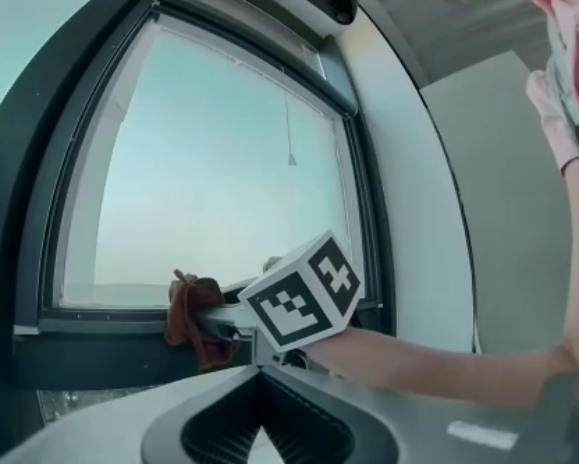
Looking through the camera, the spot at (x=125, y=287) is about 26 cm away.
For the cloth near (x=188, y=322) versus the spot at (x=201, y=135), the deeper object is the spot at (x=201, y=135).
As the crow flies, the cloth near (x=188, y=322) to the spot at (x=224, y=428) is 20 cm.
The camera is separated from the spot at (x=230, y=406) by 7 cm.
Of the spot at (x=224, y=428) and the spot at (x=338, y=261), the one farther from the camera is the spot at (x=338, y=261).
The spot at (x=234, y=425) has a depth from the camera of 7 cm.
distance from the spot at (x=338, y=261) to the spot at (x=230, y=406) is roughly 12 cm
